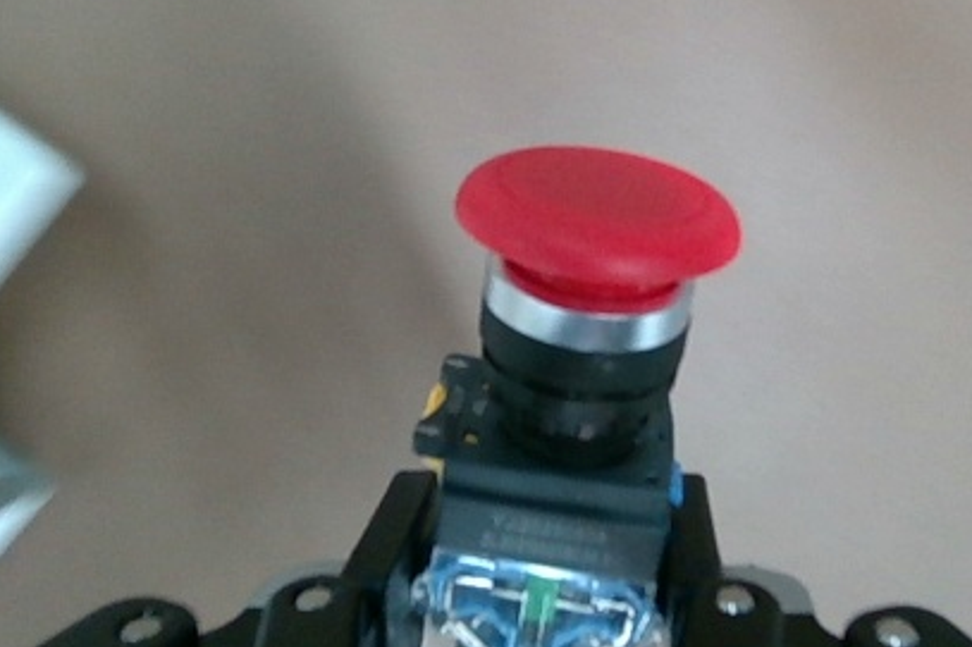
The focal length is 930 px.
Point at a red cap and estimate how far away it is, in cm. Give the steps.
Position in the image: (595, 228)
Edges: (457, 216), (738, 244)
Apparent span = √((738 - 457)² + (244 - 216)²) = 282 px
Actual span ≈ 3.7 cm
Distance = focal length · actual span / apparent span = 930 · 3.7 / 282 = 12.2 cm
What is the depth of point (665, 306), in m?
0.121
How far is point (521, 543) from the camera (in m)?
0.127
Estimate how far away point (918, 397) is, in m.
0.418
